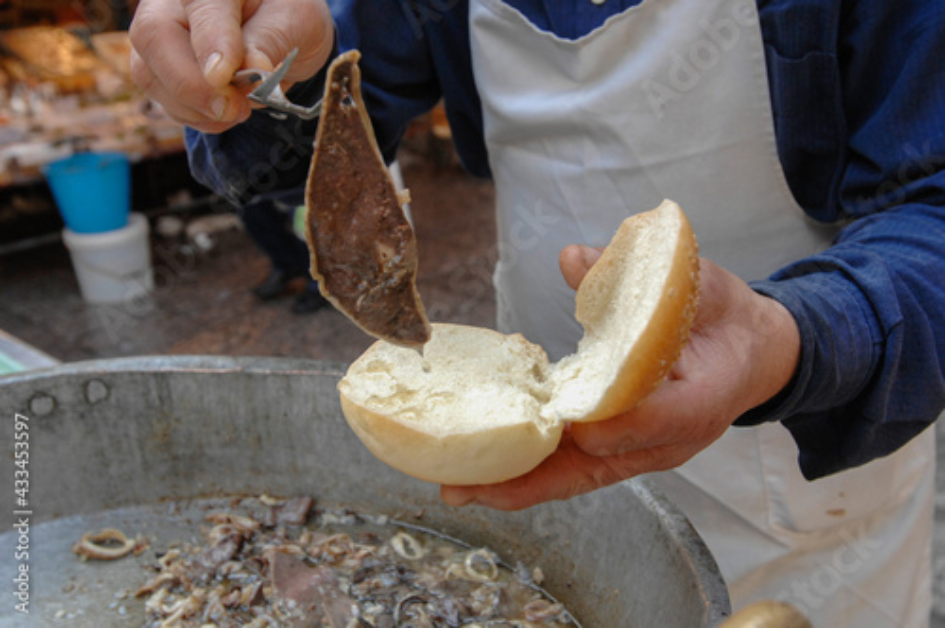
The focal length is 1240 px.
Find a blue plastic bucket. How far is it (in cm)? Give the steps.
Pixel: (91, 191)
Edge pixels: (53, 161), (127, 218)
Apparent size = sqrt((127 - 53)^2 + (218 - 161)^2) = 93 px
Actual size ≈ 29.5 cm
Depth = focal length * actual size / apparent size = 1240 * 29.5 / 93 = 393.3 cm
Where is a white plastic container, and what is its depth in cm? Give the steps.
Pixel: (112, 261)
Edge pixels: (74, 267), (150, 254)
Apparent size = sqrt((150 - 74)^2 + (267 - 254)^2) = 77 px
Actual size ≈ 25.4 cm
Depth = focal length * actual size / apparent size = 1240 * 25.4 / 77 = 409.0 cm
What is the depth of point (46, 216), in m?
4.977
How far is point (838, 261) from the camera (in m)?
1.378
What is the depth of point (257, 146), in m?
1.794
